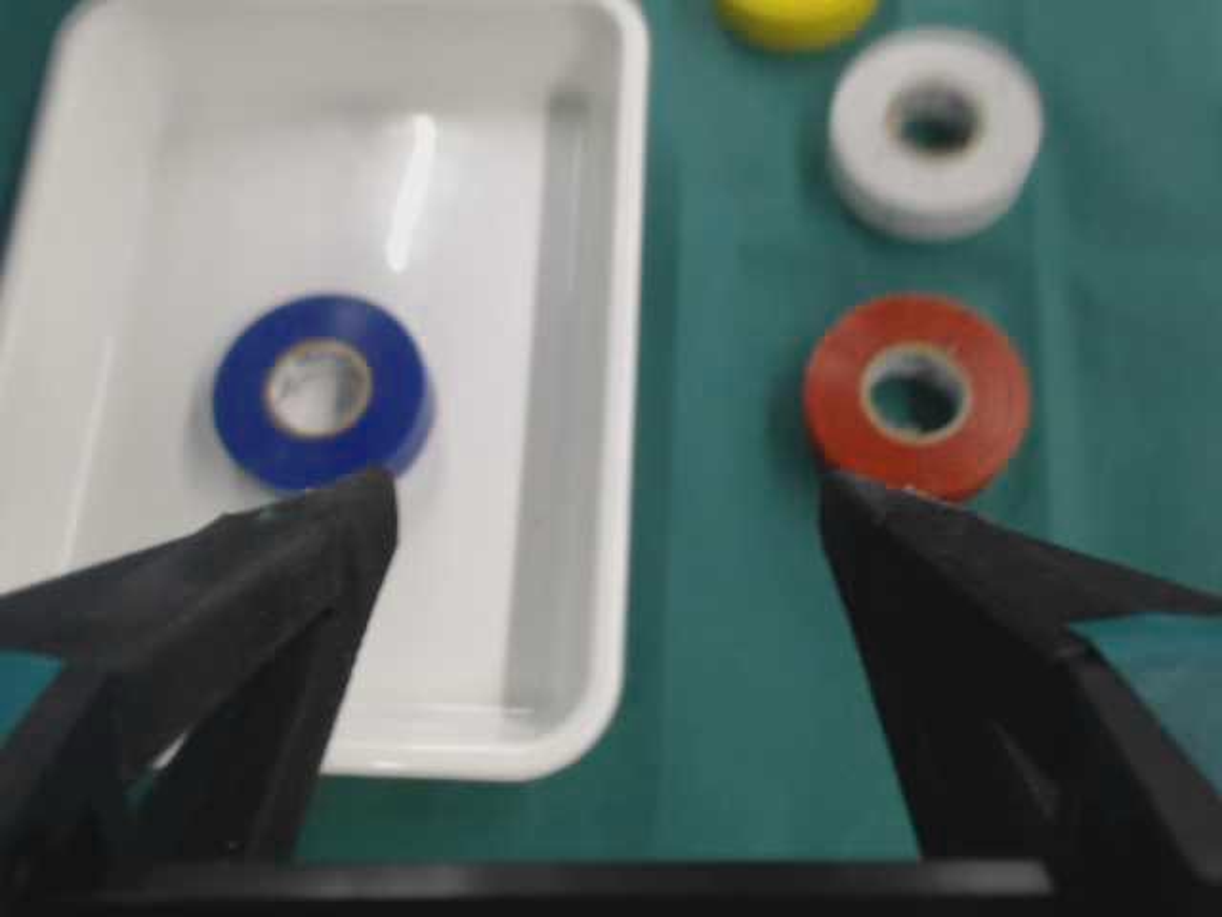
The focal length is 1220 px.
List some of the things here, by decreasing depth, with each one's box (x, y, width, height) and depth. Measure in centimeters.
- white plastic tray: [0, 0, 647, 779]; 47.5 cm
- white tape roll: [829, 29, 215, 214]; 46.2 cm
- red tape roll: [804, 294, 227, 208]; 41.8 cm
- blue tape roll: [214, 296, 219, 195]; 41.6 cm

